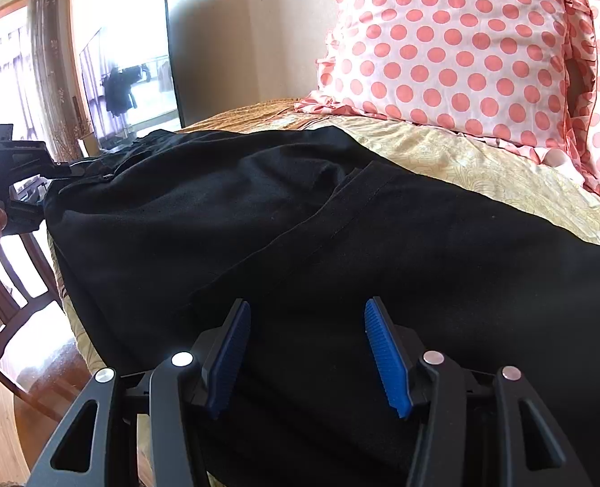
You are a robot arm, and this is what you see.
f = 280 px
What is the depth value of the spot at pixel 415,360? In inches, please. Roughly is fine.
3 inches.
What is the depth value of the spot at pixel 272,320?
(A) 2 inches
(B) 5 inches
B
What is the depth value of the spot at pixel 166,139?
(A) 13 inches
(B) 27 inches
A
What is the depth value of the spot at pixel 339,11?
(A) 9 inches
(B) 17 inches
B
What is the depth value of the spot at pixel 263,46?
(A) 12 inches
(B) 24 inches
B
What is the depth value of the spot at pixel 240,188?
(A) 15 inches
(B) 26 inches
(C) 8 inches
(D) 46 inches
C
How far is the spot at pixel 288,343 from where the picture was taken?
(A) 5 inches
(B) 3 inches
A
